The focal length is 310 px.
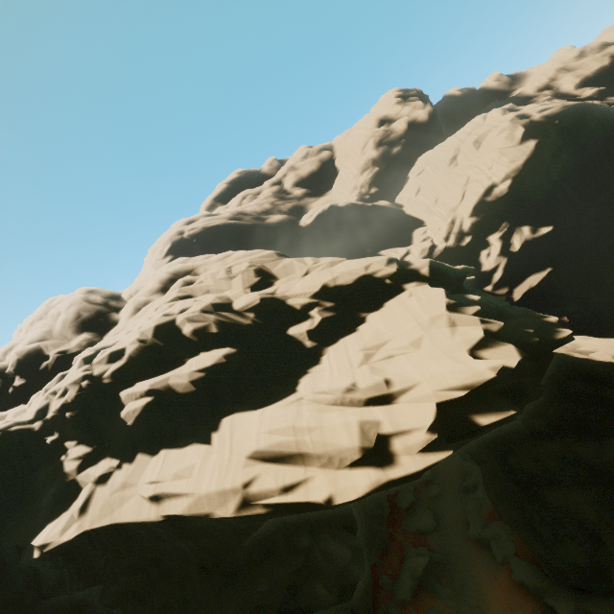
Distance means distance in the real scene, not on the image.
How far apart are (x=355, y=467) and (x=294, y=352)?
6.07m

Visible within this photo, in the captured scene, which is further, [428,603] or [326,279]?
[428,603]

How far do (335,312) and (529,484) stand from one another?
1516 centimetres

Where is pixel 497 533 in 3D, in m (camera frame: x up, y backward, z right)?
(-14.86, -20.11, 12.47)

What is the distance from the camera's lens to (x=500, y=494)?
18.0m

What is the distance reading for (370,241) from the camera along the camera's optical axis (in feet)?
205

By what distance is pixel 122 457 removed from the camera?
1319 centimetres

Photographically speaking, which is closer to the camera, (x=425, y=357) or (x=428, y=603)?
(x=425, y=357)

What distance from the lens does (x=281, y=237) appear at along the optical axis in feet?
221

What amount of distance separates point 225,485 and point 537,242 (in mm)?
56411

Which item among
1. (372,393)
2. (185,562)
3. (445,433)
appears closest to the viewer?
(445,433)

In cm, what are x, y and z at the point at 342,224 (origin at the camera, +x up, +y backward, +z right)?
(1752, -6556, 748)

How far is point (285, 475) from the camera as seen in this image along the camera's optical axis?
9.02 metres

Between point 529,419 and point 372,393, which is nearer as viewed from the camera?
point 372,393

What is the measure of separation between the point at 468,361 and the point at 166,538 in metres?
12.1

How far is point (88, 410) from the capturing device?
1448 centimetres

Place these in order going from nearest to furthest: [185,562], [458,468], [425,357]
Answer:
[425,357] < [185,562] < [458,468]

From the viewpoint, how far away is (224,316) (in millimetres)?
15125

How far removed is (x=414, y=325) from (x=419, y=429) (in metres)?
4.71

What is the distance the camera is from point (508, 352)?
974 centimetres

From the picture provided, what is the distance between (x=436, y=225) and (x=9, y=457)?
58143 mm

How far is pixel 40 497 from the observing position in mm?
13664

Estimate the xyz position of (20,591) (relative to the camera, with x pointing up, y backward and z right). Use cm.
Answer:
(-1105, -1192, -1112)
